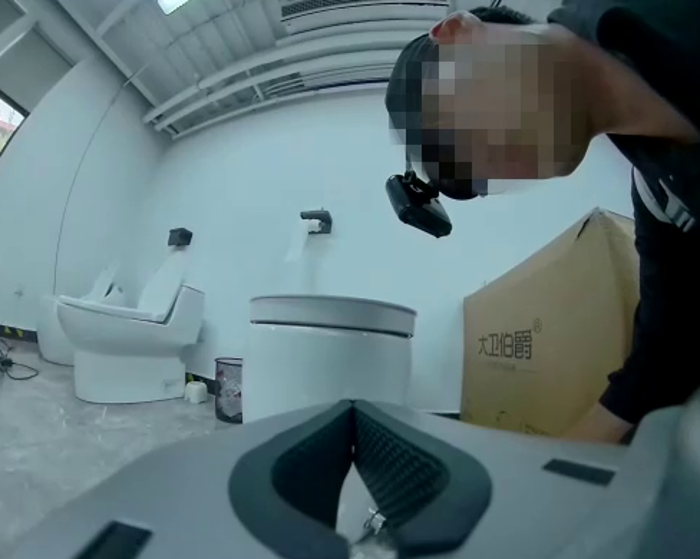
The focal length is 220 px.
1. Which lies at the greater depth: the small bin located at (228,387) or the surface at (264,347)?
The small bin located at (228,387)
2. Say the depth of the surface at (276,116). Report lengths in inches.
66.7in
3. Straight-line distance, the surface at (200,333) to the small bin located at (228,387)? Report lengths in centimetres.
61.4cm
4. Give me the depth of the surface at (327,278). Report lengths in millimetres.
1166mm
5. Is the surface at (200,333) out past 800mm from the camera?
Yes
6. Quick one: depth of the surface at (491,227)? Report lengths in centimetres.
110.9cm
